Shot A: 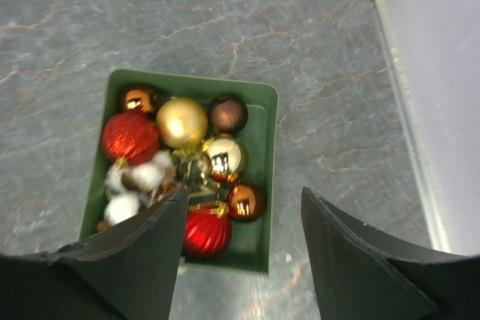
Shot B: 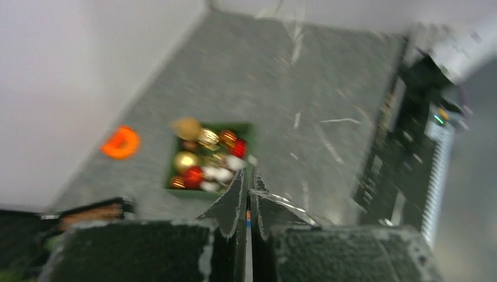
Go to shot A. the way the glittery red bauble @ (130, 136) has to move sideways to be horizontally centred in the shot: right.
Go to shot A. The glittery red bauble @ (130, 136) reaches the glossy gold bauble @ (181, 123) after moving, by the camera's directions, 4 cm right, 2 cm up and 3 cm forward.
